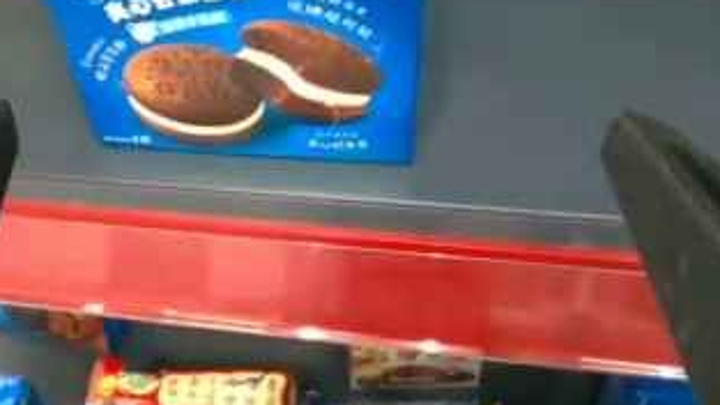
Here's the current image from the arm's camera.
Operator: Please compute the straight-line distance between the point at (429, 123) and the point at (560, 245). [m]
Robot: 0.057 m or so.
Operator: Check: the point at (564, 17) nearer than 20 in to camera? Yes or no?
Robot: Yes
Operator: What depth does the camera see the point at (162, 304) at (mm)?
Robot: The point at (162, 304) sits about 244 mm away.
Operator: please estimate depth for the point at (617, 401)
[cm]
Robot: Close to 48.5 cm.
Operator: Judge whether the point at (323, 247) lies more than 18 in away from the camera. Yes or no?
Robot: No
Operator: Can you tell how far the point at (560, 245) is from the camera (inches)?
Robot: 8.9 in, roughly.
